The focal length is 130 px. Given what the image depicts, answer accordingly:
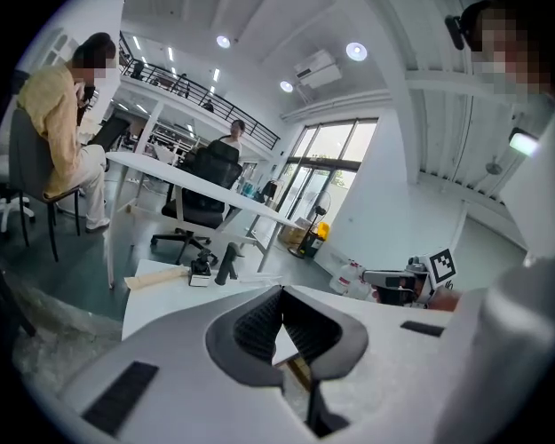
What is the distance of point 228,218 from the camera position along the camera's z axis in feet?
3.098

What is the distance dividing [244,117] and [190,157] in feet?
9.279

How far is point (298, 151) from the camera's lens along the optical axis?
4.952m

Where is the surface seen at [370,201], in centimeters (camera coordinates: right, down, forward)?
(191.4, -42.8, 241.1)

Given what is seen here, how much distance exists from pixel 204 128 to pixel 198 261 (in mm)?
5671

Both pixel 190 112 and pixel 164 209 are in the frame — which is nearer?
pixel 164 209

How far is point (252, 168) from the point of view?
19.813 feet

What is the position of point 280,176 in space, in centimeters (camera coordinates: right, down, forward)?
(10.7, -185.8, 525.9)

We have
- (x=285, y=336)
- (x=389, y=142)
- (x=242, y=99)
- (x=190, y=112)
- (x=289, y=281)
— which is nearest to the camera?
(x=285, y=336)

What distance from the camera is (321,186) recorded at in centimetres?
380.0

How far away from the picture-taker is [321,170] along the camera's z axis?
13.097 ft

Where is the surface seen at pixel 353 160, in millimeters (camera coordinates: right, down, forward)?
(2069, -1676, 3154)

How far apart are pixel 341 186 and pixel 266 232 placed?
2.294 meters

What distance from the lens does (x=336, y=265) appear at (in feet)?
8.127

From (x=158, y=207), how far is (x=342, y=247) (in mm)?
3361

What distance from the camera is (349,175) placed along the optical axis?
10.478 feet

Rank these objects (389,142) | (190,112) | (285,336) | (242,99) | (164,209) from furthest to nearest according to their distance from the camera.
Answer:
(242,99) → (190,112) → (389,142) → (164,209) → (285,336)

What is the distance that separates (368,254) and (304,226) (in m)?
1.486

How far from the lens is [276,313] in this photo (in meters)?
0.092

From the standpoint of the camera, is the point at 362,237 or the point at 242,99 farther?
the point at 242,99

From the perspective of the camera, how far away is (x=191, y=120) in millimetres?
3604

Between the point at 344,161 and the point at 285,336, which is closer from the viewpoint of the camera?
the point at 285,336

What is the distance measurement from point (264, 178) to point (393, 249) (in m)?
5.008
